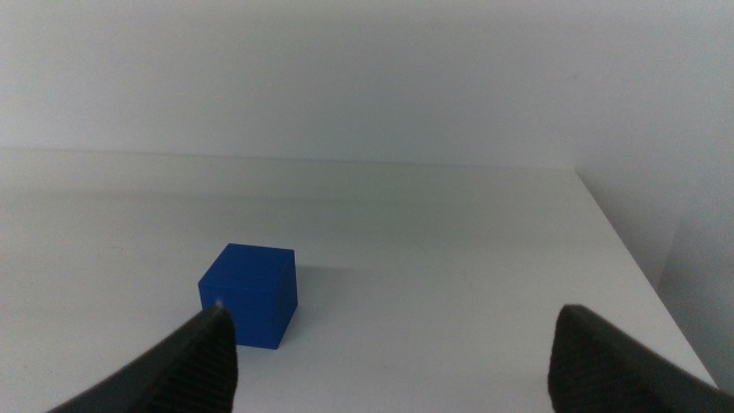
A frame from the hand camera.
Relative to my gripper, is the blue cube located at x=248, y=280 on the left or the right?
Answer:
left
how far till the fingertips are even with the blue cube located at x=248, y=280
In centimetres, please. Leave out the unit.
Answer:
20.5
